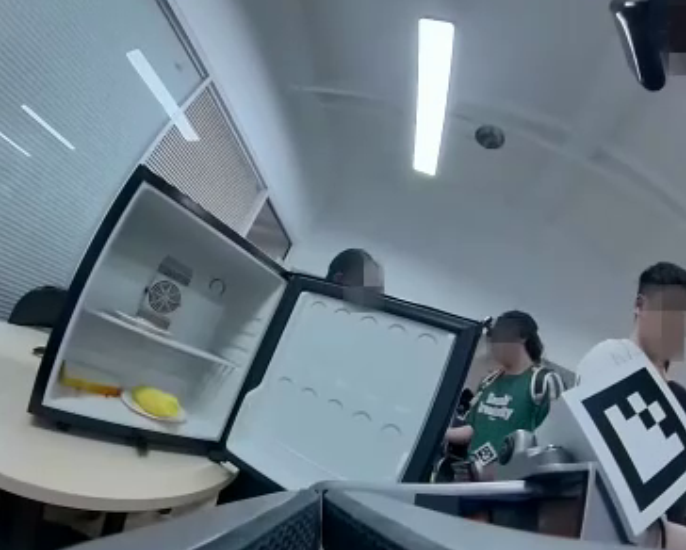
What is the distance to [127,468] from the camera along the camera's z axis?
318mm

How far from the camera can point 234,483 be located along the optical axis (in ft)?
1.596

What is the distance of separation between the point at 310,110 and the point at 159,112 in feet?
5.634

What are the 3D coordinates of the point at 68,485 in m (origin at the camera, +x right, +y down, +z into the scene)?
(-0.363, 0.254, 0.205)

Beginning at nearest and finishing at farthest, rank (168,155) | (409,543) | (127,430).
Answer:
(409,543) → (127,430) → (168,155)

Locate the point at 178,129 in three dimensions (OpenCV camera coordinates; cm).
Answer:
(-95.0, -92.5, 153.5)

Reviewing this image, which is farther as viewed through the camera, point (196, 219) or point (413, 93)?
point (413, 93)

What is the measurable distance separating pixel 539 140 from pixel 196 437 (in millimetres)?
2875

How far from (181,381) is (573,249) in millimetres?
3701

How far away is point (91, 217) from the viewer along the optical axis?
1.138 meters

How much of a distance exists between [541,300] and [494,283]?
536 mm

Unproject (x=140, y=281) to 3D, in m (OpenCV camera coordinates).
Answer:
(-0.480, -0.005, 0.592)

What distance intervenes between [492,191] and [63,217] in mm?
3512

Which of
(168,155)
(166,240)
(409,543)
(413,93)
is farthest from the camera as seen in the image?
(413,93)

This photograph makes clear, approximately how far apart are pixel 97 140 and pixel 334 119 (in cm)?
229.4

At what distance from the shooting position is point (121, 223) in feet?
1.328

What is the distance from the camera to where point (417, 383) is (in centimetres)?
47.0

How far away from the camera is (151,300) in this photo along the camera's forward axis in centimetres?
60.4

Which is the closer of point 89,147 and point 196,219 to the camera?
point 196,219

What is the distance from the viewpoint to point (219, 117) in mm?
1828

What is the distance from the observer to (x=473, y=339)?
18.60 inches

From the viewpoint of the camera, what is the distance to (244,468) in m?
0.429

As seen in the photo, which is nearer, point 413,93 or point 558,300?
point 413,93
